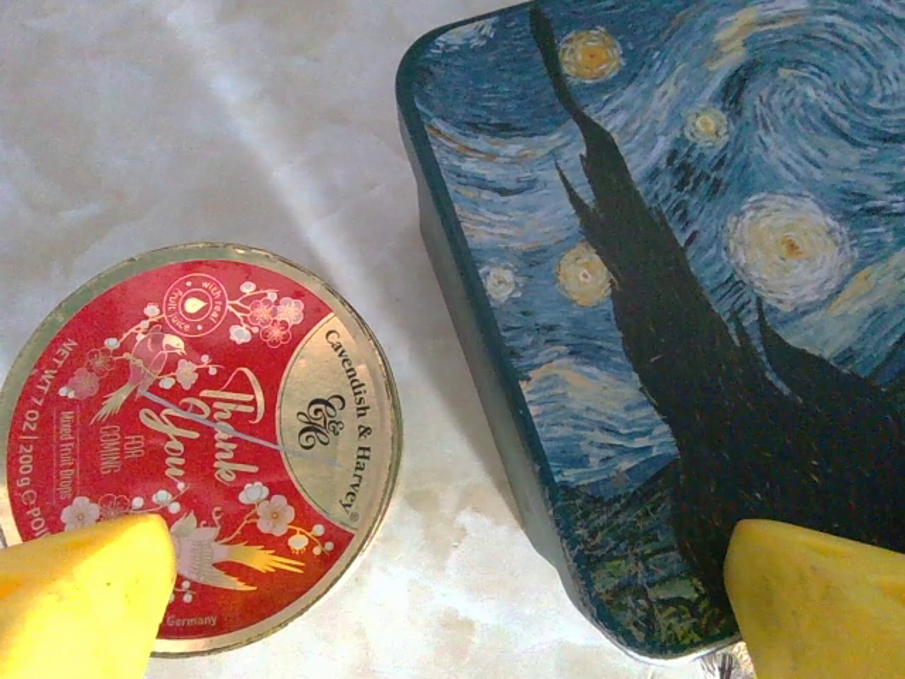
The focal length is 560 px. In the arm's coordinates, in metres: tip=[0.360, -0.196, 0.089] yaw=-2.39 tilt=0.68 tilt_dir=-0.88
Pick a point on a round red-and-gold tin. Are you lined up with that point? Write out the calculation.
Round red-and-gold tin: at (205, 389)
Going straight down, the gripper lands at: (433, 513)
Error right in the picture ≈ -0.058 m
Error up in the picture ≈ 0.032 m
Picture right, in the arm's axes = (cos(yaw), sin(yaw)) = (cos(-2.39), sin(-2.39)) = (-0.731, -0.683)
Picture up, in the arm's axes = (-sin(yaw), cos(yaw)) = (0.683, -0.731)
Move = error right × picture right + error up × picture up = -0.058 × (-0.731, -0.683) + 0.032 × (0.683, -0.731) = (0.064, 0.016) m
Goal = tip + move = (0.360, -0.196) + (0.064, 0.016) = (0.424, -0.180) m
Distance to move = √(0.064² + 0.016²) = 0.066 m
Lined up (within 0.02 m)? 0.066 ≥ 0.02, so no
